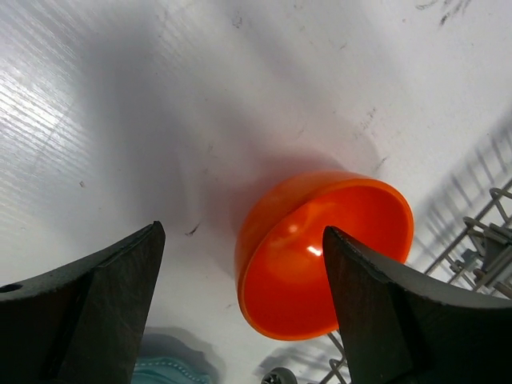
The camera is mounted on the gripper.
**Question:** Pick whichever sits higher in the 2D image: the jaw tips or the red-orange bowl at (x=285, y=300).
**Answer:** the jaw tips

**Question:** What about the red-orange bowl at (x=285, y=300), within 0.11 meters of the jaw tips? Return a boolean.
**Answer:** true

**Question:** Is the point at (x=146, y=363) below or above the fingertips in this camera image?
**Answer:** below

